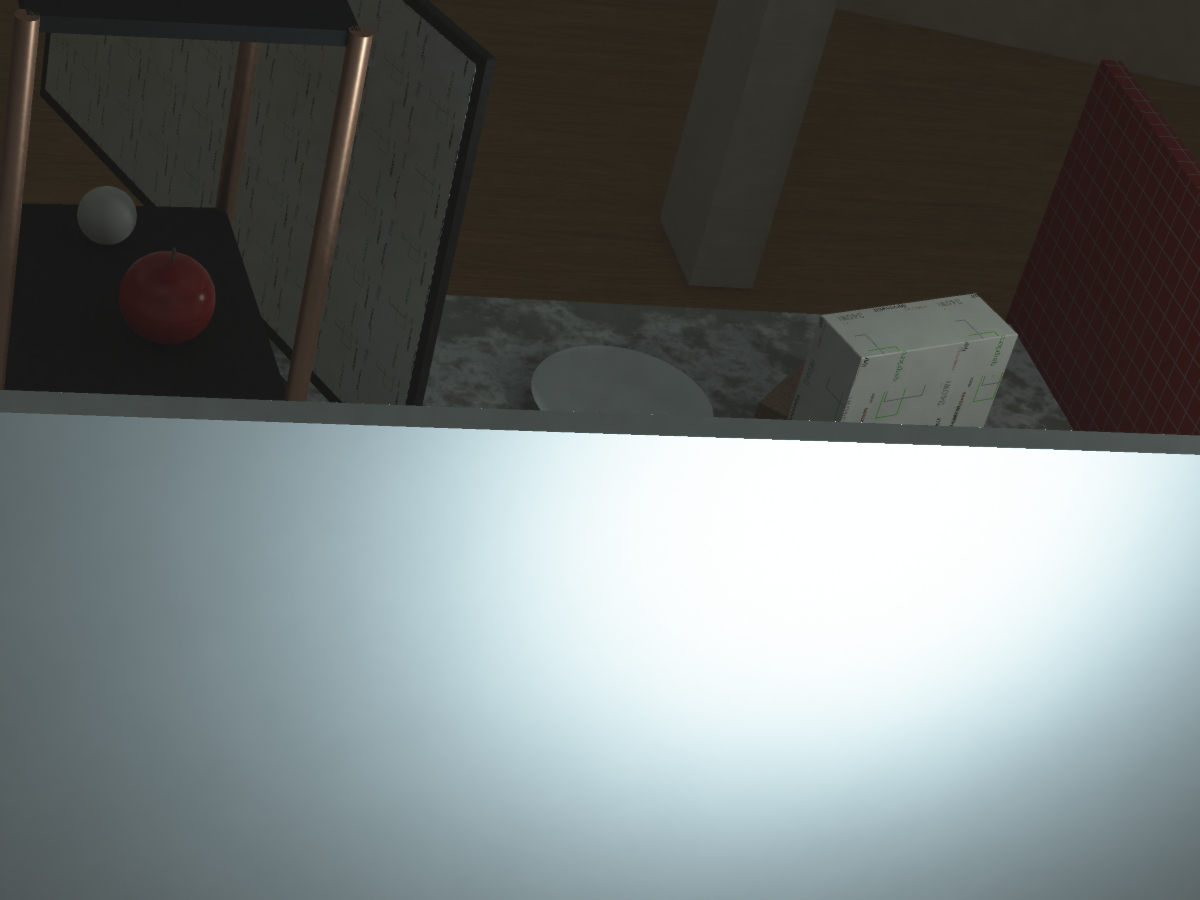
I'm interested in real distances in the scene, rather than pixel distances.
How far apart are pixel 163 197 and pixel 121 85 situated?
10.0 cm

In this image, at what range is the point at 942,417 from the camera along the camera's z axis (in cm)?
210.3

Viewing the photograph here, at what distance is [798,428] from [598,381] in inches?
30.05

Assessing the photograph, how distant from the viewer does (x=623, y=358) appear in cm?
228.2

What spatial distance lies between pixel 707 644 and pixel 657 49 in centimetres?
288.9

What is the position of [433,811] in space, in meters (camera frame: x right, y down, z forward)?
(-0.105, 0.229, 1.625)

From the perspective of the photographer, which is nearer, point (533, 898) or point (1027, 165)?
point (533, 898)

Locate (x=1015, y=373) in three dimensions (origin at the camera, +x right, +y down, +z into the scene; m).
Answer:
(0.393, -0.072, 2.431)

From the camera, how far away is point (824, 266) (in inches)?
153.71

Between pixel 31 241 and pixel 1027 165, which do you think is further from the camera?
pixel 1027 165

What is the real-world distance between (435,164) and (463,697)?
39.3cm

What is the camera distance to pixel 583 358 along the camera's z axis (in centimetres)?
226.9

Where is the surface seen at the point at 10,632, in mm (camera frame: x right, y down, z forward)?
(-334, 103, 1456)

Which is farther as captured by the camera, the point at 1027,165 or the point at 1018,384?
the point at 1027,165

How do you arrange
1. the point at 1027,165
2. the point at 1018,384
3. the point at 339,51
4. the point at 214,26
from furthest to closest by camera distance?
1. the point at 1027,165
2. the point at 1018,384
3. the point at 339,51
4. the point at 214,26

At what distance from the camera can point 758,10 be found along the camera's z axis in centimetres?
353.5

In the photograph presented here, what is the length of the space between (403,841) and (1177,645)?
520 millimetres

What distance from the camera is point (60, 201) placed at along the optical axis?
11.802 feet

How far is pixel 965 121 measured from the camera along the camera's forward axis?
14.418 feet

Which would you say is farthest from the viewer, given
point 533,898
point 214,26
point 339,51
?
point 339,51

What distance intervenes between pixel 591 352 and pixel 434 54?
0.588 meters

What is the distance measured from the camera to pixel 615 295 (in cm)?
371.2

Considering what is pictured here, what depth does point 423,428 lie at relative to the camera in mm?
1432
